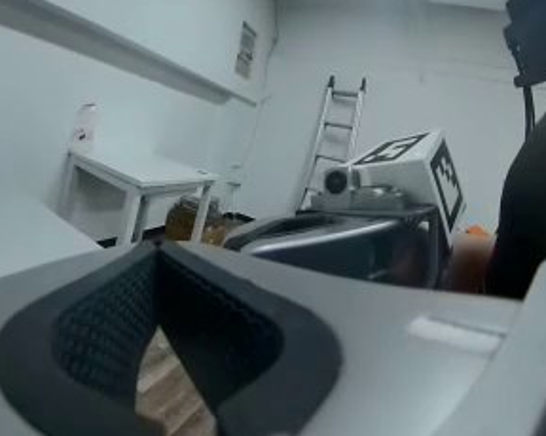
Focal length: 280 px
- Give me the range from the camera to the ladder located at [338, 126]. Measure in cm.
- 317.1cm
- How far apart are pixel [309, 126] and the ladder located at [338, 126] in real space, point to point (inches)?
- 13.0in
